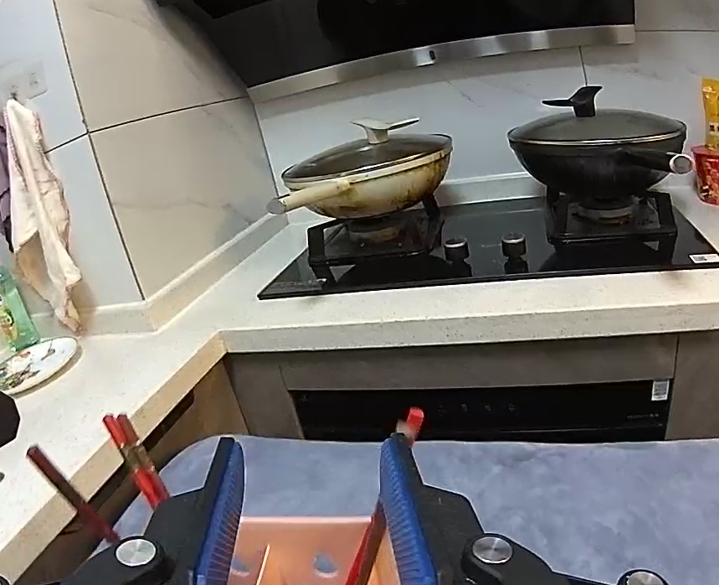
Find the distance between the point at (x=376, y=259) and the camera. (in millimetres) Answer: 912 millimetres
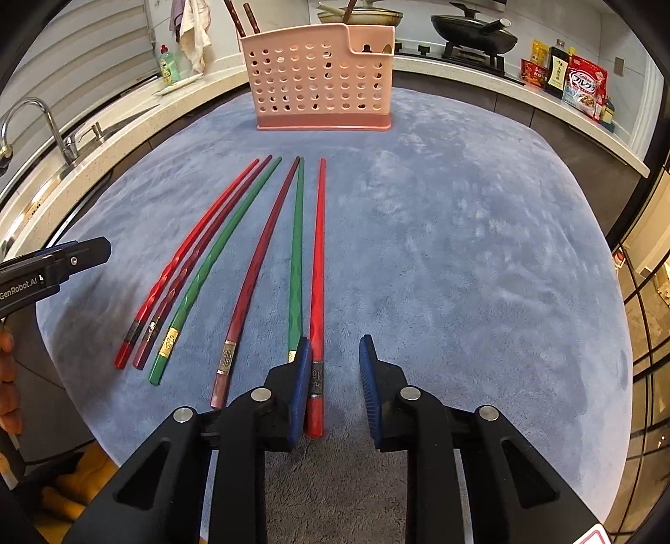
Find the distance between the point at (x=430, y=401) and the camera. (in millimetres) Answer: 71 millimetres
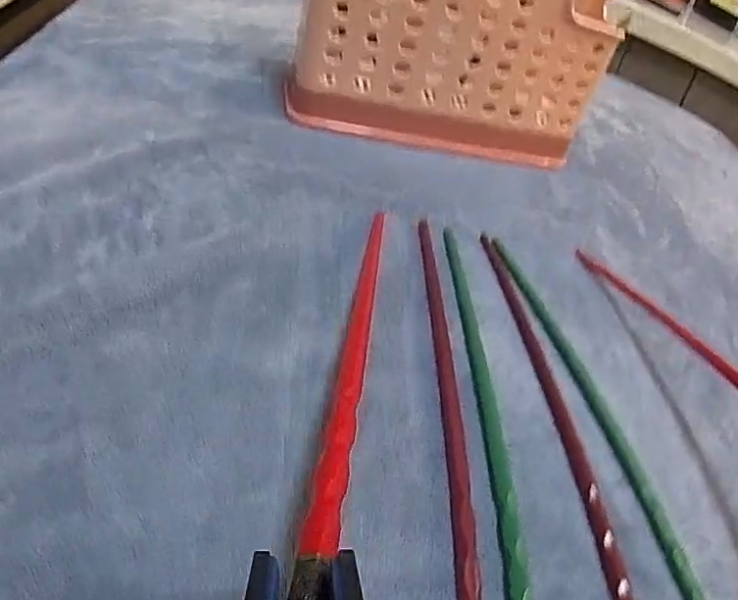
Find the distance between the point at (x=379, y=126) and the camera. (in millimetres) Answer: 347 millimetres
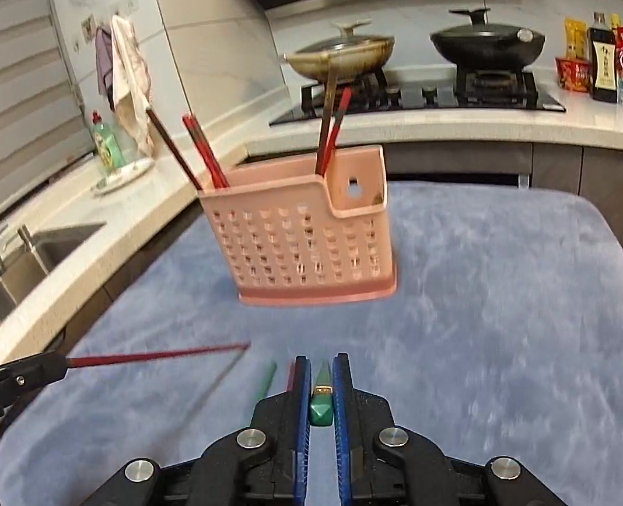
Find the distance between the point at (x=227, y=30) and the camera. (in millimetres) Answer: 982 millimetres
